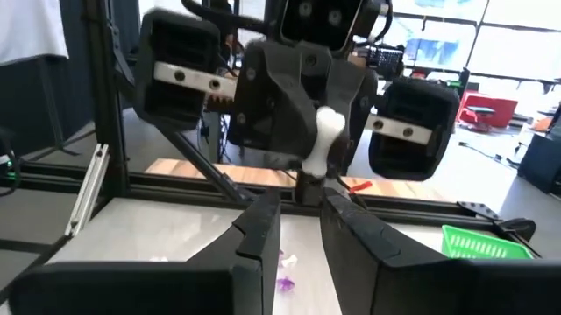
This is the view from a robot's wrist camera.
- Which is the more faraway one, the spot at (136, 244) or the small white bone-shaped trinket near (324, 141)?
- the spot at (136, 244)
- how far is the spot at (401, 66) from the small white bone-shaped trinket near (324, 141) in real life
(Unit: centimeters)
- 389.3 cm
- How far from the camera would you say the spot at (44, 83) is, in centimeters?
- 227.8 cm
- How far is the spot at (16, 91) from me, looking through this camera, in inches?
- 81.9 in
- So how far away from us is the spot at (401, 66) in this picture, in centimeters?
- 351.6 cm
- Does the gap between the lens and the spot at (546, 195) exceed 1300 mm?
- yes
